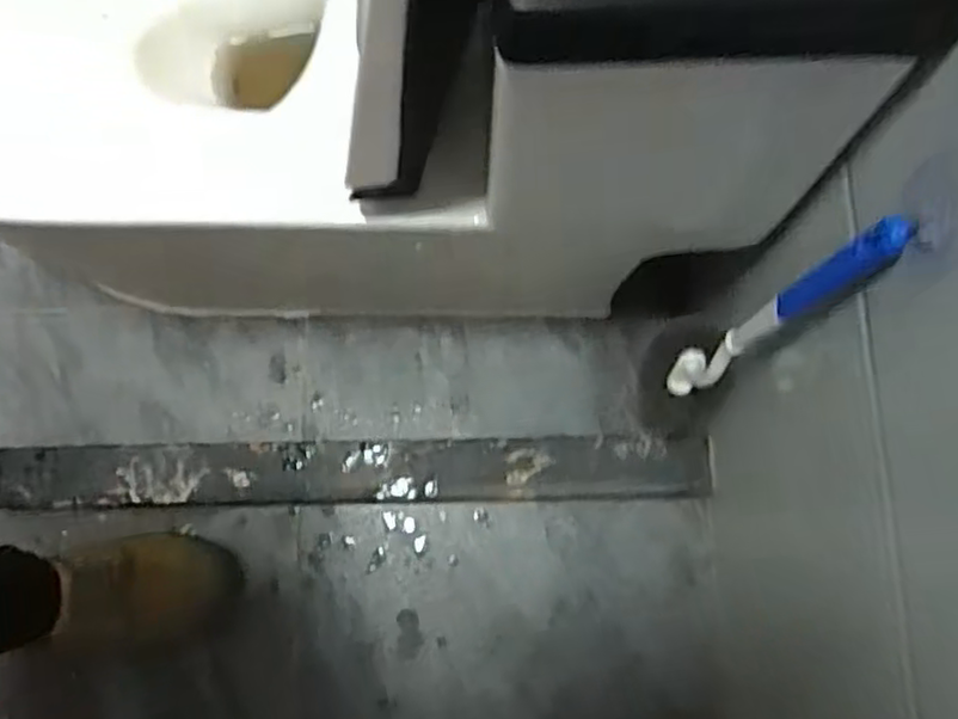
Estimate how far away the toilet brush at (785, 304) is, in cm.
54.1
